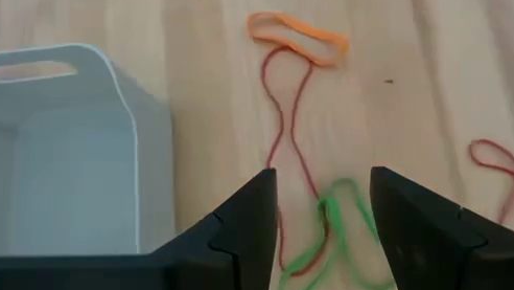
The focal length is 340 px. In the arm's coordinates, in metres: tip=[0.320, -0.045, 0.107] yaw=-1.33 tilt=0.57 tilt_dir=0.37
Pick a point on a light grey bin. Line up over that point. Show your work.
Light grey bin: pixel (63, 183)
Spot straight below the gripper: (321, 186)
Error right in the picture ≈ -0.184 m
Error up in the picture ≈ 0.003 m
Picture right, in the arm's axes = (cos(yaw), sin(yaw)) = (cos(-1.33), sin(-1.33)) = (0.238, -0.971)
Picture up, in the arm's axes = (-sin(yaw), cos(yaw)) = (0.971, 0.238)
Move = error right × picture right + error up × picture up = -0.184 × (0.238, -0.971) + 0.003 × (0.971, 0.238) = (-0.041, 0.179) m
Goal = tip + move = (0.320, -0.045) + (-0.041, 0.179) = (0.279, 0.134) m
Length of the move = √((-0.041)² + 0.179²) = 0.184 m
Already lined up (within 0.02 m)? 0.184 ≥ 0.02, so no
